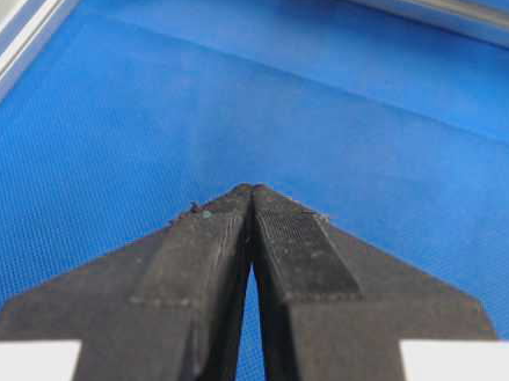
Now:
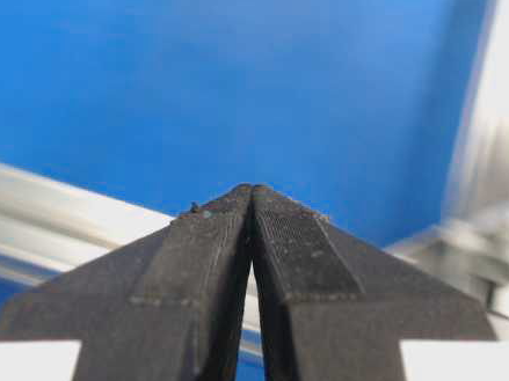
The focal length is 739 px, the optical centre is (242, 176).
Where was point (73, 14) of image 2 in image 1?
hidden
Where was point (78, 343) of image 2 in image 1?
on the gripper
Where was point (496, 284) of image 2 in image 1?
out of view
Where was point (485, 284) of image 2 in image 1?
out of view
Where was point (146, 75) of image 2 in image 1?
out of view
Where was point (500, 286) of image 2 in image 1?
out of view
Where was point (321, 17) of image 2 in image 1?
hidden
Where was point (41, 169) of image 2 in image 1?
out of view
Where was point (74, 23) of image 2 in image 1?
hidden
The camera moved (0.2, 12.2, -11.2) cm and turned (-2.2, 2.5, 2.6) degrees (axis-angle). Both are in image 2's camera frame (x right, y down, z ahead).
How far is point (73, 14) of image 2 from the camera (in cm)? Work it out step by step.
In image 1: hidden, so can't triangulate
Estimated depth ≈ 33.1 cm
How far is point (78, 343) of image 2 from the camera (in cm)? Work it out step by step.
In image 1: it moves with the camera, so can't triangulate
Estimated depth ≈ 7.0 cm
